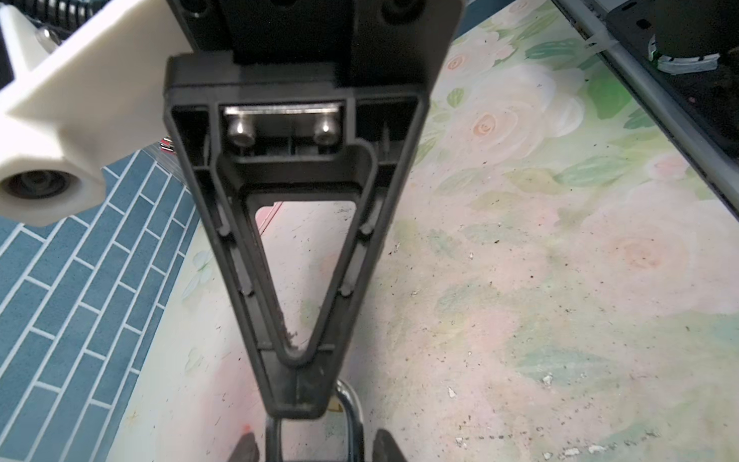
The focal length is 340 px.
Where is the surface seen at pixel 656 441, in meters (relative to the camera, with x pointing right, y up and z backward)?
(0.150, -0.105, -0.203)

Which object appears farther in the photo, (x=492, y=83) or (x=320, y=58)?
(x=492, y=83)

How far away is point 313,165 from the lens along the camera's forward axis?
90 mm

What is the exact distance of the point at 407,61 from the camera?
0.258 ft

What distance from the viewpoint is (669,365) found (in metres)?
0.220

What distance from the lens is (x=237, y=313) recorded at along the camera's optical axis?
0.269 feet

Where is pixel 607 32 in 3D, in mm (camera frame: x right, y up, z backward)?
(228, 181, -391)

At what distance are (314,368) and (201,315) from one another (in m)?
0.505

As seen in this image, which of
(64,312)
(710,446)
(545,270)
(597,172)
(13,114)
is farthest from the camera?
(64,312)

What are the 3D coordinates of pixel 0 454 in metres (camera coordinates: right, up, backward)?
(-0.483, -0.272, -0.352)

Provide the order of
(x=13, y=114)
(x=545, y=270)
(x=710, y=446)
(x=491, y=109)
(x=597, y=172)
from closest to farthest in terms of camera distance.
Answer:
(x=13, y=114), (x=710, y=446), (x=545, y=270), (x=597, y=172), (x=491, y=109)

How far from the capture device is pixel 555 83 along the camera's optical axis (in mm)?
392

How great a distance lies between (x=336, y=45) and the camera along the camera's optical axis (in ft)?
0.268

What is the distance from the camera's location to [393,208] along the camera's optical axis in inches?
3.39

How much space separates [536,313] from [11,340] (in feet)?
2.130

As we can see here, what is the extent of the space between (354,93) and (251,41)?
27 millimetres

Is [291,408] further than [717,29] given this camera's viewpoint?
No

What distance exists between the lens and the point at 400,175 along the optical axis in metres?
0.085

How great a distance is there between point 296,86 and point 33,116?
0.078 m

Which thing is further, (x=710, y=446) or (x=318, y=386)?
(x=710, y=446)

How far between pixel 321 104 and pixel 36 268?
633mm

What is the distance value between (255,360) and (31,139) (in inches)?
3.47

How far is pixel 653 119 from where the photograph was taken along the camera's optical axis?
31.7cm
